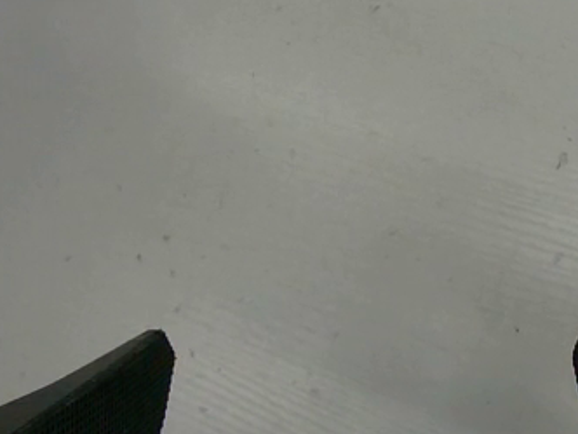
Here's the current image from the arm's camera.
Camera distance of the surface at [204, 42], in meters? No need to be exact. 0.32 m
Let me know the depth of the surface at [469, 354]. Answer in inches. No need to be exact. 10 in
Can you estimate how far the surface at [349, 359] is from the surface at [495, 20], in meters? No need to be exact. 0.15 m
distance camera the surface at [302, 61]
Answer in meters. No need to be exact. 0.30 m
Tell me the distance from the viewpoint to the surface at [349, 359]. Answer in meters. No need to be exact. 0.27 m
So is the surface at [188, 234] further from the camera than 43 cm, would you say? no
